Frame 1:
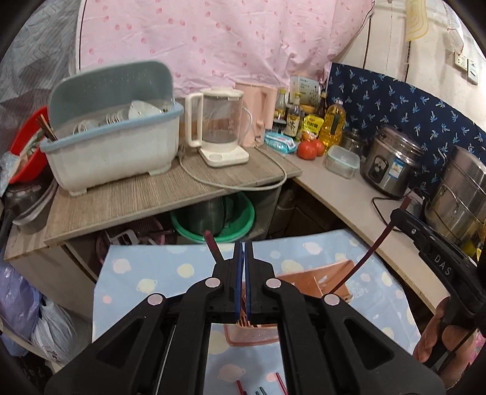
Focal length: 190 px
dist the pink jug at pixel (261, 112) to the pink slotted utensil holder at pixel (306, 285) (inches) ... 22.2
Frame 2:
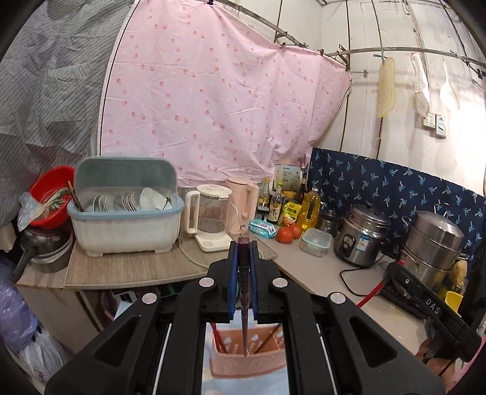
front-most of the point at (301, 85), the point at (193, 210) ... point at (193, 210)
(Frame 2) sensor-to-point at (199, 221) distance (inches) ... 28.3
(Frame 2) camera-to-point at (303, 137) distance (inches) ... 44.3
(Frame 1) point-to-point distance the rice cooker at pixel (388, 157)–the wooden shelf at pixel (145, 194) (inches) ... 32.3
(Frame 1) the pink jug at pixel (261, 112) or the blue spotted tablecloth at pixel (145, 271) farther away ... pink jug
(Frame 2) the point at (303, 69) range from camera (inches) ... 36.1
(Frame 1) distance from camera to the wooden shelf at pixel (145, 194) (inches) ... 16.3
